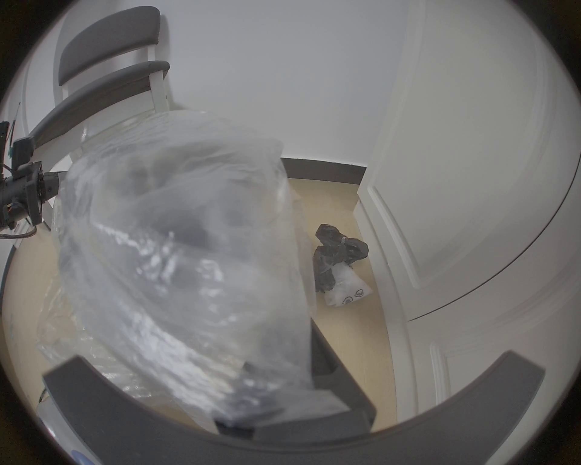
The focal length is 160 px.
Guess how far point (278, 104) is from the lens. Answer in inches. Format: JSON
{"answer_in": 17.4}

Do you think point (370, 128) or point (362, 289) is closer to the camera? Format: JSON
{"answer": "point (362, 289)"}

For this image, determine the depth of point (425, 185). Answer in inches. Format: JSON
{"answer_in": 8.3}

